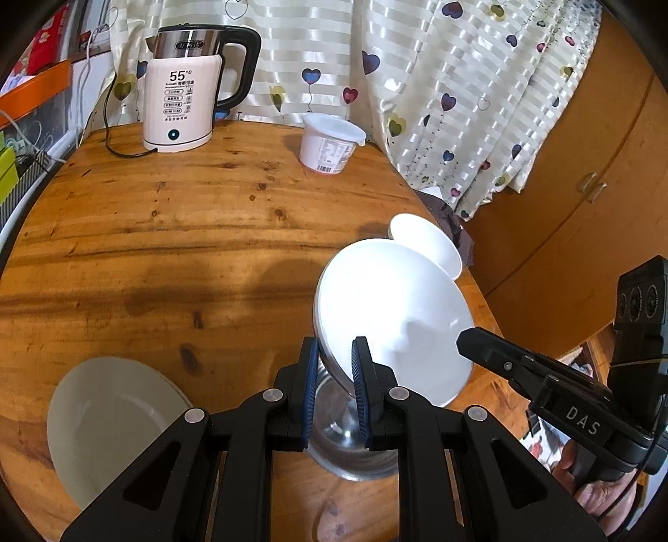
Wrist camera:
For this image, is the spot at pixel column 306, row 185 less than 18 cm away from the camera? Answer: No.
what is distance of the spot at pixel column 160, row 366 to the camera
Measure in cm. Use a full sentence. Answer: In this image, the depth of the spot at pixel column 160, row 366 is roughly 18 cm.
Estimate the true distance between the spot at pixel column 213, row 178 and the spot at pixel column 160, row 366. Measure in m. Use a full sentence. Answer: The distance separating the spot at pixel column 213, row 178 and the spot at pixel column 160, row 366 is roughly 0.28 m.
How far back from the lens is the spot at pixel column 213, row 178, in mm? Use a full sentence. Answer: The depth of the spot at pixel column 213, row 178 is 341 mm.
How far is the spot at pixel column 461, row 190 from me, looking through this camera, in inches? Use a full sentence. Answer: The depth of the spot at pixel column 461, row 190 is 35 in.
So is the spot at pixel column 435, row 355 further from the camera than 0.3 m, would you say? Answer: No.
